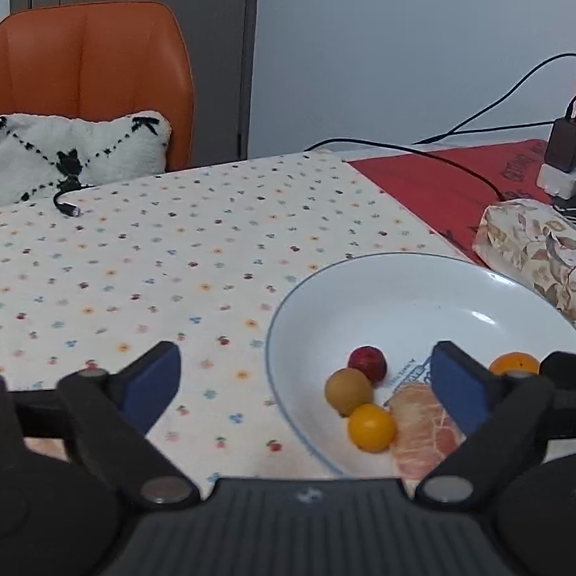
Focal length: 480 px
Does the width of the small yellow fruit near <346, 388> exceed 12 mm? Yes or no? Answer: Yes
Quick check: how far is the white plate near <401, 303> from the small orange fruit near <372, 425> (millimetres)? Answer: 117
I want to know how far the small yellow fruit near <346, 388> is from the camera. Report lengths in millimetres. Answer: 248
